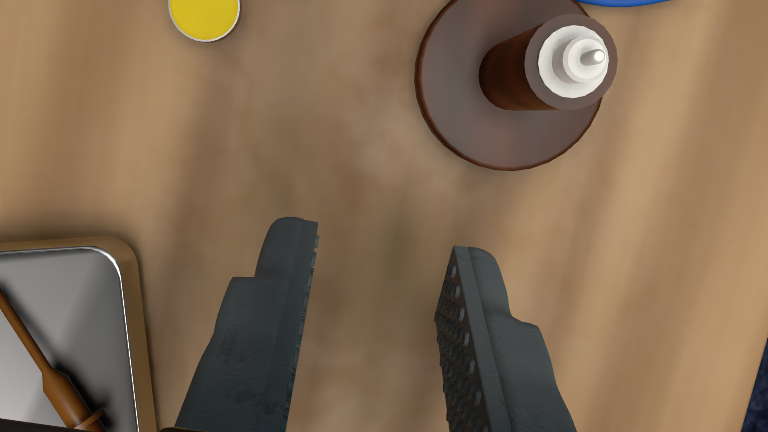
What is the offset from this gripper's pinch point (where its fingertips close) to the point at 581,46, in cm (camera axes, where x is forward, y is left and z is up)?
(1.6, -5.2, 5.6)

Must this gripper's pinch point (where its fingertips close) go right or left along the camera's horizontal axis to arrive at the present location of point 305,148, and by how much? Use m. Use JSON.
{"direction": "left", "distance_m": 0.029}

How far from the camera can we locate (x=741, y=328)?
0.967ft

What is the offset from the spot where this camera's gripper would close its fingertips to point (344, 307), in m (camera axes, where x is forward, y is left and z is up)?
(0.121, 0.015, -0.025)

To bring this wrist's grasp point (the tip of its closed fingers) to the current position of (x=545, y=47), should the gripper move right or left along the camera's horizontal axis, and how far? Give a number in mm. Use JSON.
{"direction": "right", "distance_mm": 45}

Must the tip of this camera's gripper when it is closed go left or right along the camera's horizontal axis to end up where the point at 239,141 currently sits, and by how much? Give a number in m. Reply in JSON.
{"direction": "left", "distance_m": 0.055}

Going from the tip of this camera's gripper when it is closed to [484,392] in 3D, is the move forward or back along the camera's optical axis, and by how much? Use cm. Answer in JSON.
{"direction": "back", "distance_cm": 5.0}

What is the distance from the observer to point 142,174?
27.4 centimetres

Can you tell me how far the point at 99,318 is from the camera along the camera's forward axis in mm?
280

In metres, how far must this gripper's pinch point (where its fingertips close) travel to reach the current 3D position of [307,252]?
0.025

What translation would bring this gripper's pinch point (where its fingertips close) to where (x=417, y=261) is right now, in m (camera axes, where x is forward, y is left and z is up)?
(0.120, -0.015, -0.006)

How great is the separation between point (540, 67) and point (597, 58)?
22 mm

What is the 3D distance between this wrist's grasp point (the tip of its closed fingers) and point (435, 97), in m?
0.116

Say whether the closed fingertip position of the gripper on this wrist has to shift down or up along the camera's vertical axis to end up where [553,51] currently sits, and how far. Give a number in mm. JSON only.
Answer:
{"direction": "up", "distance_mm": 57}

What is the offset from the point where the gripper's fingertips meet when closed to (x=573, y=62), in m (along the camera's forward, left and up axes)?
(0.017, -0.050, 0.052)

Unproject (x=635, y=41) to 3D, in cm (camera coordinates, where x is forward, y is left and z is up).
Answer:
(27.5, -9.8, 6.8)

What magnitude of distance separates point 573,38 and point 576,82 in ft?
0.038

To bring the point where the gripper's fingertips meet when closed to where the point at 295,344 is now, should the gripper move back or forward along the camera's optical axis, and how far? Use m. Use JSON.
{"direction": "back", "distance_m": 0.048}

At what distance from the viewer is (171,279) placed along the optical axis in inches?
11.04

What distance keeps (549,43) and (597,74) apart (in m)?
0.017
